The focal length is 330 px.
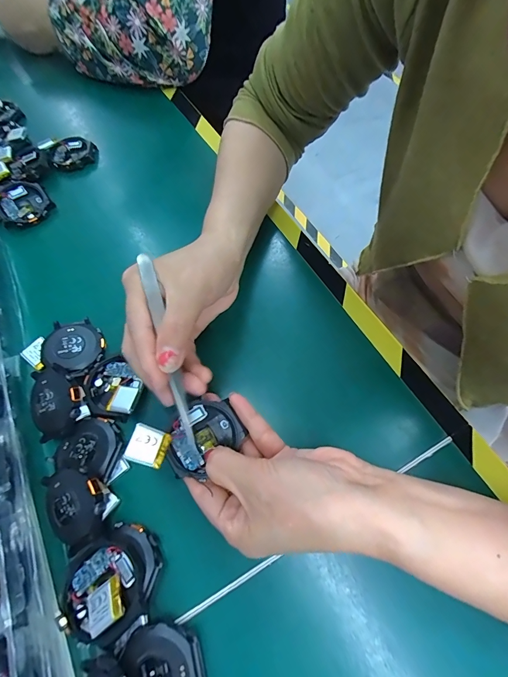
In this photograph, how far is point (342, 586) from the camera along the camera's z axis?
20.7cm

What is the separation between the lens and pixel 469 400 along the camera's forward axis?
340mm

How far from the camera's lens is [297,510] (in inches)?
6.58

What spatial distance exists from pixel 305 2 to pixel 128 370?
30.2 cm

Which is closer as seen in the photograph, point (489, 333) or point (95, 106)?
point (489, 333)

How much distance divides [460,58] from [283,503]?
0.250 meters

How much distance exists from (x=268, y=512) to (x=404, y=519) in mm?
66

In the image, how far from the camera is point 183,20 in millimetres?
405

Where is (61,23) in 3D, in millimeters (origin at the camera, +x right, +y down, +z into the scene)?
(-254, -415, 440)

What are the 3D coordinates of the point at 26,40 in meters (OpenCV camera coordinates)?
(-0.336, -0.439, 0.492)

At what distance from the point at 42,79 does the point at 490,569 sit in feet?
2.429

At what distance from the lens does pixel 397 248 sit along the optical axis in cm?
30.1

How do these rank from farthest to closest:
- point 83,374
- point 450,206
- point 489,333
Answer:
point 83,374, point 489,333, point 450,206

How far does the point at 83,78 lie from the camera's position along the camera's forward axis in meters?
0.494

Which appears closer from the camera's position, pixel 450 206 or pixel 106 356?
pixel 450 206

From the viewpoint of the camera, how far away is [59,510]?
0.220m

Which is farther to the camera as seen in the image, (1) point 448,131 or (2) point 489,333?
(2) point 489,333

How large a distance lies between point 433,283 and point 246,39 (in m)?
0.498

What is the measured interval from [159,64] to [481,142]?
16.72 inches

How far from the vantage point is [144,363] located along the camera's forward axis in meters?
0.201

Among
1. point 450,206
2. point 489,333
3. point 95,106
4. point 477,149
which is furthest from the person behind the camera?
point 95,106

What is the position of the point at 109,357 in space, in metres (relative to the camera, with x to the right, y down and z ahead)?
(-0.121, 0.016, 0.280)

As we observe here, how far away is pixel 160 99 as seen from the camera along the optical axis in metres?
0.480
